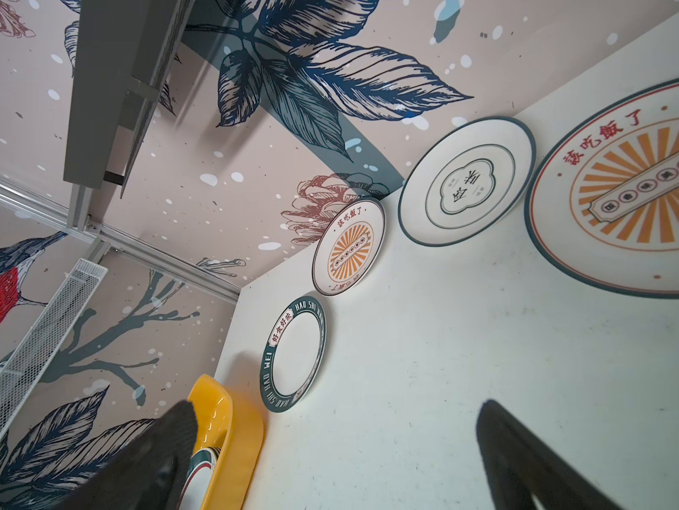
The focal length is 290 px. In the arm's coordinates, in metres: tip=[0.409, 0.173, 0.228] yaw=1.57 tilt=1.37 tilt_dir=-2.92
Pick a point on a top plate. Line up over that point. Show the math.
Top plate: pixel (467, 181)
Where the gripper would land: (559, 489)
Gap right in the image ≈ 0.049 m (measured parallel to the ground, though from here the point appears left of the landing spot)
Gap up in the image ≈ 0.288 m
Image right, in the arm's axes = (cos(yaw), sin(yaw)) = (cos(1.57), sin(1.57)) = (0.001, 1.000)
Image up, in the arm's axes = (-sin(yaw), cos(yaw)) = (-1.000, 0.001)
Move = gap right * image right + gap up * image up = 0.049 * (0.001, 1.000) + 0.288 * (-1.000, 0.001) = (-0.288, 0.049) m
Goal = tip + move = (0.409, 0.173) + (-0.288, 0.049) = (0.121, 0.222) m
Distance to move = sqrt((-0.288)^2 + 0.049^2) = 0.292 m
Lined up before moving (within 0.02 m)? 0.292 >= 0.02, so no
